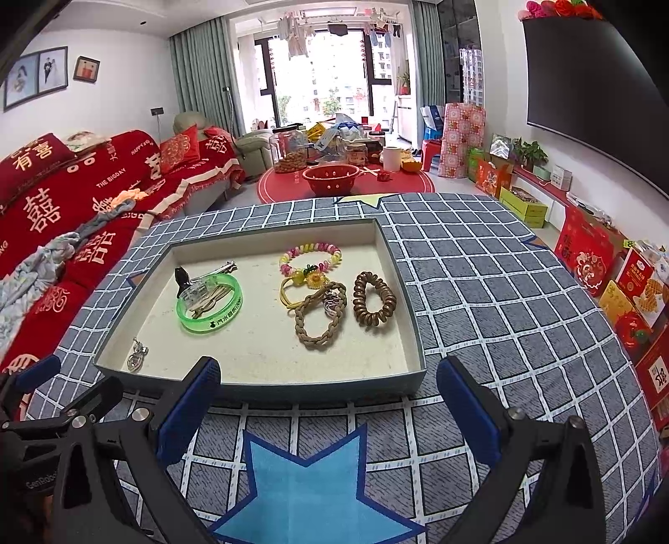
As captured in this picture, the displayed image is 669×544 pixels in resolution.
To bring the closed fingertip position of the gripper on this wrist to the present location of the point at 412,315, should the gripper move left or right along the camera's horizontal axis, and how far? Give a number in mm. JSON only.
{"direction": "right", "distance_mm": 62}

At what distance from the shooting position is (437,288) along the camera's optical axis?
24.7 cm

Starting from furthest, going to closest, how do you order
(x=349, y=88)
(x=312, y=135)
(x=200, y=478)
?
1. (x=349, y=88)
2. (x=312, y=135)
3. (x=200, y=478)

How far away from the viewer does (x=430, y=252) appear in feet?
0.98

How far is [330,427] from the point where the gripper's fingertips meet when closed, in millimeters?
66

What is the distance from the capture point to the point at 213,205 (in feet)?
6.72

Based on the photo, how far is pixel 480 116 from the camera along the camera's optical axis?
5.555ft

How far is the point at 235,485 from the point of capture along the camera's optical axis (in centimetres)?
12.4

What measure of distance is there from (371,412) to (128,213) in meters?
1.33

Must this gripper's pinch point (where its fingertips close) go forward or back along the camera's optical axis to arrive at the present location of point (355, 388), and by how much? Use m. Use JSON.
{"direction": "forward", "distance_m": 0.022}

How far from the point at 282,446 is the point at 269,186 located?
96.1cm

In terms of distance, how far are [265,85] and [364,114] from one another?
6.029 feet

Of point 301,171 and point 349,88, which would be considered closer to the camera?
point 301,171

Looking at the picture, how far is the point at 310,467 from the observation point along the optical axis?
0.14m

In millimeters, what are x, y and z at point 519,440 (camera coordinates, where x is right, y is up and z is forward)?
(54, -43, 47)

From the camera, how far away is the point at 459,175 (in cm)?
215.5

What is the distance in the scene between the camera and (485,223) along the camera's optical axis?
0.35m

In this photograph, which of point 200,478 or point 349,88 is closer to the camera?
point 200,478

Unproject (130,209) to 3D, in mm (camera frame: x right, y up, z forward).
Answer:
(-974, 375, 956)

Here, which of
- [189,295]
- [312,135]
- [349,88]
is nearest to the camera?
[189,295]

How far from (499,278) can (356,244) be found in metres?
0.18

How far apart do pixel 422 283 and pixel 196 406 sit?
0.24m

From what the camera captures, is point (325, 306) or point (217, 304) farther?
point (217, 304)

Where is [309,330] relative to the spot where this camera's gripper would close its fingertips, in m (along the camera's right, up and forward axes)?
(-0.017, -0.002, 0.092)

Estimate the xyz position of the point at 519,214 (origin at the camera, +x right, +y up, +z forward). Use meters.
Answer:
(1.351, 0.501, 1.387)

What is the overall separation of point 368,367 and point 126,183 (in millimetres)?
1992

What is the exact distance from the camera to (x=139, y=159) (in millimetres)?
1461
